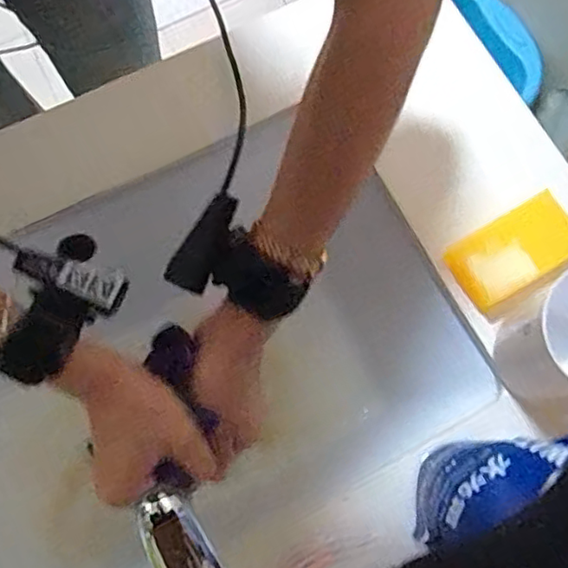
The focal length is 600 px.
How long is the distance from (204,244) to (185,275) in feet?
0.082

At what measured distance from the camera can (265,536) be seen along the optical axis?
1.760ft

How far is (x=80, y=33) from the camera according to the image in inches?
25.37

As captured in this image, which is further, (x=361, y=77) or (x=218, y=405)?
(x=218, y=405)

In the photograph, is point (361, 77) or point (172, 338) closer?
point (361, 77)

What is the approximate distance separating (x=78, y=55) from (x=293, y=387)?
43.4cm

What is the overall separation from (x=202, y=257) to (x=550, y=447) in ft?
0.782

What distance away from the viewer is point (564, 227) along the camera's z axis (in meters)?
0.427

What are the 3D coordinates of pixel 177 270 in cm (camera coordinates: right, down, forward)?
(-7.2, -0.9, 41.0)

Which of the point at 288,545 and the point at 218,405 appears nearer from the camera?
the point at 218,405

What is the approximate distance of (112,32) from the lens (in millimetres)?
644

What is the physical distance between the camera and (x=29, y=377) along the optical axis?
1.238 feet

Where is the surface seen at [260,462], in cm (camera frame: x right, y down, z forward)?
(-2.2, 16.8, 56.9)

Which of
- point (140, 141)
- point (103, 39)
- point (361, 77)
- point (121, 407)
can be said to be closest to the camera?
point (361, 77)

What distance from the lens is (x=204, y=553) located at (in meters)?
0.336

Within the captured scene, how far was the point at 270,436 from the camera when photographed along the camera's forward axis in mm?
578

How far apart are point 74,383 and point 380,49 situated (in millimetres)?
280

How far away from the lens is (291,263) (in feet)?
1.210

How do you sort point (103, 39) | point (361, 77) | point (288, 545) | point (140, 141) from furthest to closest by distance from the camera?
point (140, 141) → point (103, 39) → point (288, 545) → point (361, 77)

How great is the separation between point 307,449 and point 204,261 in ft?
0.799

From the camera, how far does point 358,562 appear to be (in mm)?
507

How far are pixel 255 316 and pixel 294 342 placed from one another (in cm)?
20.6

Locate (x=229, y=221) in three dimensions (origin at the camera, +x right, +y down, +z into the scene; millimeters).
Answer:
(-36, -41, 396)
